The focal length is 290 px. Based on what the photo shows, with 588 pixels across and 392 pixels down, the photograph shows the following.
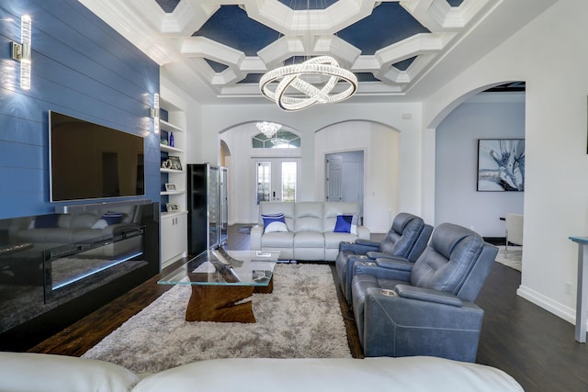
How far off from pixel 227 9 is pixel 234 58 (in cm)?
96

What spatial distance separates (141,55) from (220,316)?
10.9 feet

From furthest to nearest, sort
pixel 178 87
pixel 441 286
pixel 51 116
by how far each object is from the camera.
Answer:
pixel 178 87 → pixel 51 116 → pixel 441 286

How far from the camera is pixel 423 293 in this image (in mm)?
1854

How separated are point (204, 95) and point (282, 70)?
10.6 feet

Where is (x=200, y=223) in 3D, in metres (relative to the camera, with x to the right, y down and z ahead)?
(-1.76, 0.52, 5.39)

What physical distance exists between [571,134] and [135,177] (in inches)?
184

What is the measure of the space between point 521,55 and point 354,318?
11.4 feet

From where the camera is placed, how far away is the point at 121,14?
9.78 feet

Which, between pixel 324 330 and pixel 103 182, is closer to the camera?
pixel 324 330

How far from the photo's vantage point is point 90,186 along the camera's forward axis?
277 cm

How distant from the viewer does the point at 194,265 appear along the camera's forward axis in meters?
3.14

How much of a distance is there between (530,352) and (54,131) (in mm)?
4195

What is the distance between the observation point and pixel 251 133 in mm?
9469

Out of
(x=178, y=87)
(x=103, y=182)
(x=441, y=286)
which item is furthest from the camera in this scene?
(x=178, y=87)

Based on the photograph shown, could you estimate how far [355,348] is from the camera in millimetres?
2205

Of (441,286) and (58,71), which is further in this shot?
(58,71)

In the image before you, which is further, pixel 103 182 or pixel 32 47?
pixel 103 182

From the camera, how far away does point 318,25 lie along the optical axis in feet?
10.7

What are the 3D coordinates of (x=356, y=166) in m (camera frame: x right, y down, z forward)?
(2.20, -1.03, 9.98)

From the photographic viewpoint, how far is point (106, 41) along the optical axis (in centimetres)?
300

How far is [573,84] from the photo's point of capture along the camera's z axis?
2699 mm

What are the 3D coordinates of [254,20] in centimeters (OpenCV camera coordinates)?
(-46, -205, 333)
